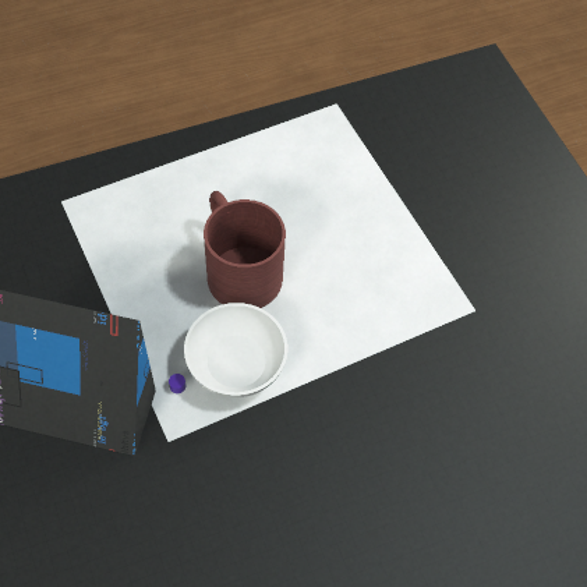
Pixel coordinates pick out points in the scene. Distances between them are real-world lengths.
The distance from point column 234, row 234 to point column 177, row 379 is 16.2cm.
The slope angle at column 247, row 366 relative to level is 0 deg.
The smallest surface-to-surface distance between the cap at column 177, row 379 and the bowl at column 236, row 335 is 1.3cm.
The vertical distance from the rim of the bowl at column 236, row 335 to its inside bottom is 2.8cm.
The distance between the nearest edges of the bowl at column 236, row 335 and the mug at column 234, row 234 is 1.2cm.
